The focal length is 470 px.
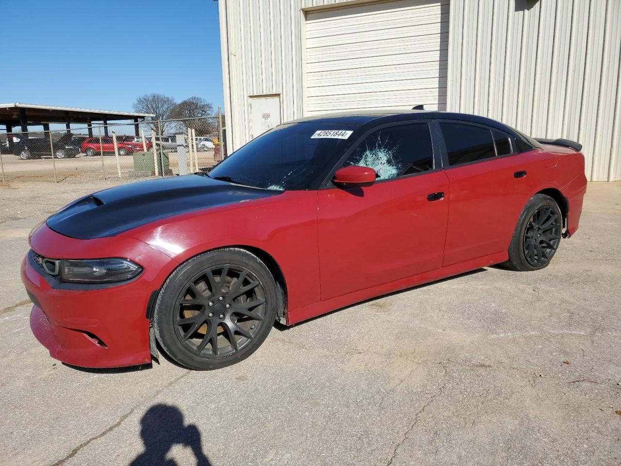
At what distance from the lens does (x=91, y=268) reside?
2547 mm

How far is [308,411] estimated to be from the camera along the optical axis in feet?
8.05

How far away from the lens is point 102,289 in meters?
2.52

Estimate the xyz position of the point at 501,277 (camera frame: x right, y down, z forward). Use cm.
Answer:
(181, 42, 445)

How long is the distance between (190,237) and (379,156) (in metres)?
1.56

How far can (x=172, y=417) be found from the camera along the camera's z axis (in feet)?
8.02

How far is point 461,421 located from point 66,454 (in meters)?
1.88

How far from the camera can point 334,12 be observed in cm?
1115

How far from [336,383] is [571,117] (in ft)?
30.0

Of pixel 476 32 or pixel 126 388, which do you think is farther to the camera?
pixel 476 32

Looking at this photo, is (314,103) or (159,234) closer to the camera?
(159,234)

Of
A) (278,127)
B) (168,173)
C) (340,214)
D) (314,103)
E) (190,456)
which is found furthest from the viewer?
(168,173)

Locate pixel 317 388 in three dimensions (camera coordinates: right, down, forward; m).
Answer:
(0.04, 0.88, 2.67)

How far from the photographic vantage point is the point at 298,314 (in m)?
3.15

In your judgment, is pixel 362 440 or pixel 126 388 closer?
pixel 362 440

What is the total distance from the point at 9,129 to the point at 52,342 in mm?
57042

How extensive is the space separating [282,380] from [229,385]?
31 cm

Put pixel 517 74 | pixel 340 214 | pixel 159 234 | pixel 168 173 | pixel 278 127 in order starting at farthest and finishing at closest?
pixel 168 173
pixel 517 74
pixel 278 127
pixel 340 214
pixel 159 234

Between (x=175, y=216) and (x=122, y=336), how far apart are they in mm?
728

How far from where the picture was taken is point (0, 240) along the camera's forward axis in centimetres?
683

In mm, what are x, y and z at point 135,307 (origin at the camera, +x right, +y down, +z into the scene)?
(-954, 409, 2574)

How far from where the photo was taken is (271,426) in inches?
92.1

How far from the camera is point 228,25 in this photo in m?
12.3
